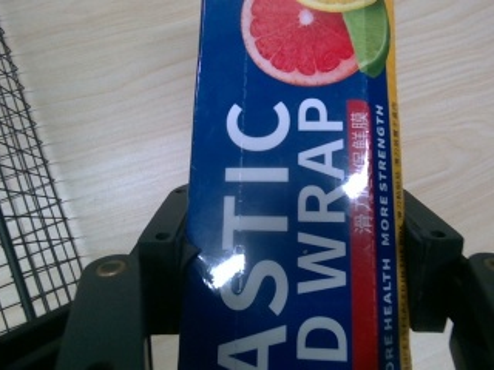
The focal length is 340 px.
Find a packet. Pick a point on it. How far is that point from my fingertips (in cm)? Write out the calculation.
Where the fingertips would meet: pixel (281, 207), depth: about 11.4 cm
Packet: pixel (295, 304), depth: about 7.0 cm
Forward = object depth - fingertip depth = 7.0 - 11.4 = -4.4 cm
Right of the fingertips: about -0.1 cm
Down from the fingertips: about 1.8 cm
Straight-line distance = sqrt(forward^2 + right^2 + down^2) = sqrt((-4.4)^2 + (-0.1)^2 + 1.8^2) = 4.8 cm
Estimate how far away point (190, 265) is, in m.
0.074
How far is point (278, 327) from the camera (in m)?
0.069
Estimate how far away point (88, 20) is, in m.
0.231
